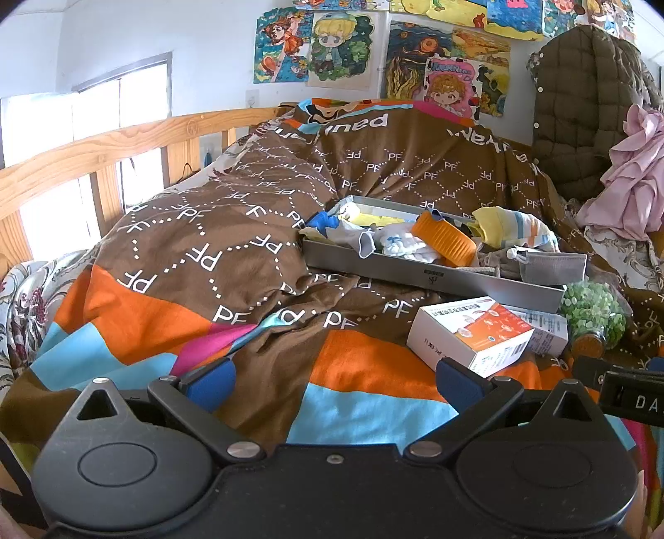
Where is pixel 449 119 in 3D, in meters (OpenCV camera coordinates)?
(0.338, -0.498, 0.790)

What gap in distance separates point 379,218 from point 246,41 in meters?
1.169

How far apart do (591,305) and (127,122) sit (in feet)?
6.883

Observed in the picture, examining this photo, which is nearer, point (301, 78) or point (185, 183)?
point (185, 183)

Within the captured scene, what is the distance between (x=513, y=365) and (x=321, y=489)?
32.6 centimetres

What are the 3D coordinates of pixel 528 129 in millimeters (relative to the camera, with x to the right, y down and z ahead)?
(838, -680, 1032)

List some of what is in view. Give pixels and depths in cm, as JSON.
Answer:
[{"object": "wooden bed rail", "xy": [104, 145], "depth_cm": 33.4}]

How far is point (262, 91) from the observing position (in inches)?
45.41

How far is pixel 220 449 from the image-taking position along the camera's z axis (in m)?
0.058

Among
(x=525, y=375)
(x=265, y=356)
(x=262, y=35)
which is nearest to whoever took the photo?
(x=265, y=356)

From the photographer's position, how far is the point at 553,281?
1.090ft

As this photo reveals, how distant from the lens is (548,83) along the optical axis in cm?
69.6

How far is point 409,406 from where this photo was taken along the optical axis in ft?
0.739

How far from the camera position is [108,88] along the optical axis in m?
1.193

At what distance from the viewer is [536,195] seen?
0.621 meters

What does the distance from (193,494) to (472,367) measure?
0.808 ft

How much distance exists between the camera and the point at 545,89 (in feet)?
2.348
